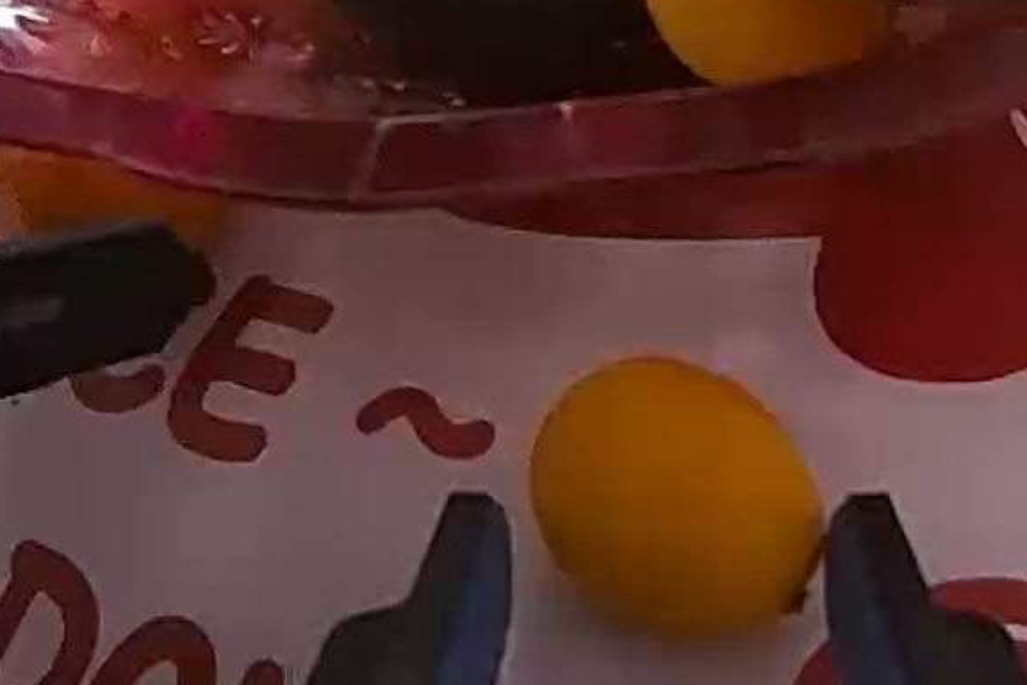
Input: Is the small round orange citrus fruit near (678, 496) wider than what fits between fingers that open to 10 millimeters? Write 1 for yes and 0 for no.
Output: 1
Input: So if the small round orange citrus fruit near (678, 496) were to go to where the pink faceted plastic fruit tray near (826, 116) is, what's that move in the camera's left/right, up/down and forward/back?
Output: 12 millimeters right, then 38 millimeters up, then 28 millimeters back
